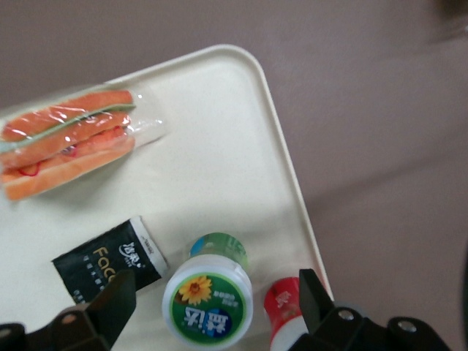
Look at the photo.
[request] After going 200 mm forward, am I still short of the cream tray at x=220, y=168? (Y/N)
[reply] N
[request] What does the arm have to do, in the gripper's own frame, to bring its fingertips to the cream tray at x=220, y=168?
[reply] left: 5 mm, up: 48 mm, forward: 97 mm
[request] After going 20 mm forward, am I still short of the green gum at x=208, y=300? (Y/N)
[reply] N
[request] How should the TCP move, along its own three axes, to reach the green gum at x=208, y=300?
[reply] left: 7 mm, down: 21 mm, forward: 8 mm
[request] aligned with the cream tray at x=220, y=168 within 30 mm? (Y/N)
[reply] N
